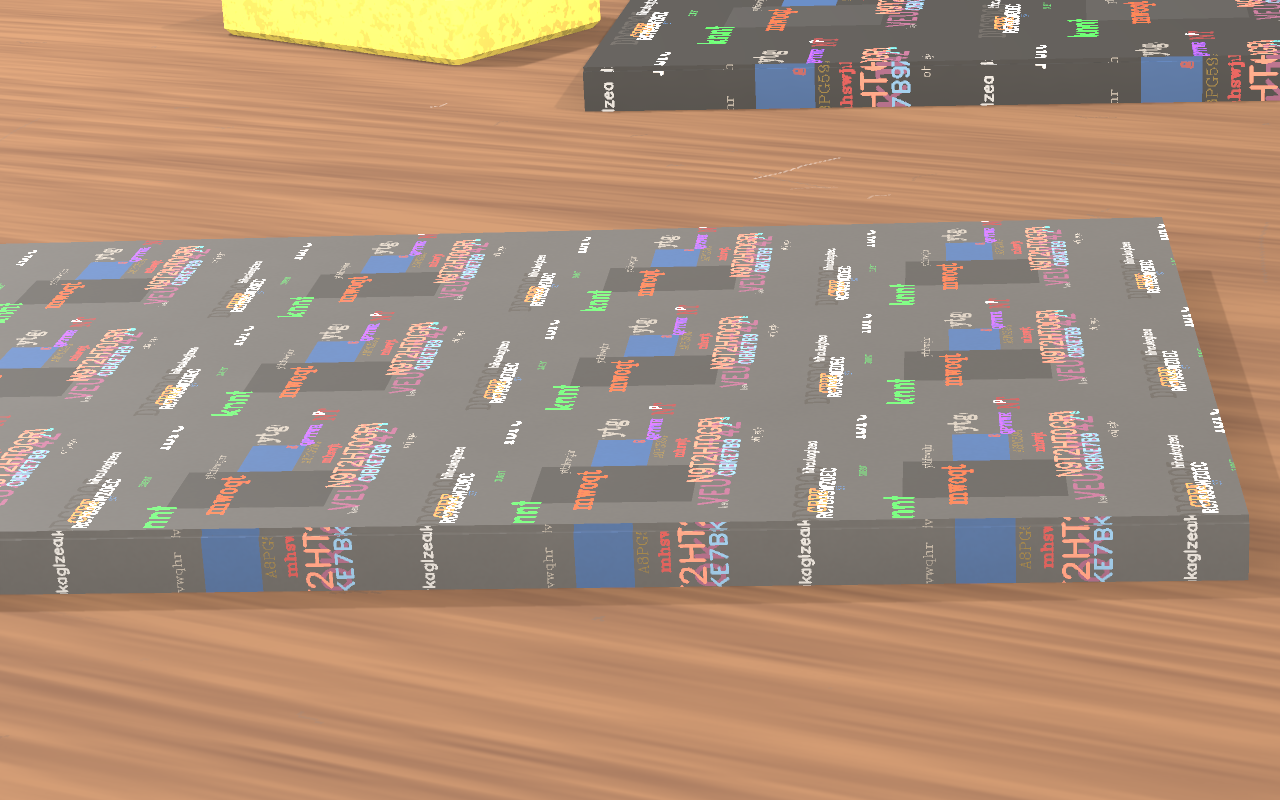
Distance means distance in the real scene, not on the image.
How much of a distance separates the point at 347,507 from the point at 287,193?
232 mm

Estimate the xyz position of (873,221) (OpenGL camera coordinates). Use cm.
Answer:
(4.8, 3.7, -62.4)

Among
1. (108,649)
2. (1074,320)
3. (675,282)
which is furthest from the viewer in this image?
(675,282)

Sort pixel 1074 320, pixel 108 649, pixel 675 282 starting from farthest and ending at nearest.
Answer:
pixel 675 282 > pixel 1074 320 > pixel 108 649

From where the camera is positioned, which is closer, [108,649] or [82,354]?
[108,649]

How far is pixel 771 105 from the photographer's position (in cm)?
72.6

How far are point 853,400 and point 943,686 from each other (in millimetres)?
92

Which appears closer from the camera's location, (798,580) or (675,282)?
(798,580)

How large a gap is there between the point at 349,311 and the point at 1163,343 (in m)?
0.145

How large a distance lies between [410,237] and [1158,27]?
235 mm

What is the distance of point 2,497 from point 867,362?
143 mm

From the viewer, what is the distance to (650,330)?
0.527 m

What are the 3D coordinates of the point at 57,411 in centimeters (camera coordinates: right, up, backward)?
(-9.6, -0.2, -49.9)

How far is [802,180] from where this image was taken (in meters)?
0.659

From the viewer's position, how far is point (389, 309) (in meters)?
0.546

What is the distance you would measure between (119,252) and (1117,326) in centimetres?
19.9

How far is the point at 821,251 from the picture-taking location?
569mm

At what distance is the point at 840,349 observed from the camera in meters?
0.511

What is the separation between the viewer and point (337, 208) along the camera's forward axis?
655 mm

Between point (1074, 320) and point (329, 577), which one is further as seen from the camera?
point (1074, 320)

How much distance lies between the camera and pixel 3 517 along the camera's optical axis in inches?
17.80

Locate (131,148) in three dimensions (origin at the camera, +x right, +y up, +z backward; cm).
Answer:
(-12.0, 5.9, -71.8)

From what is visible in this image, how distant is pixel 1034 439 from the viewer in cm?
46.3
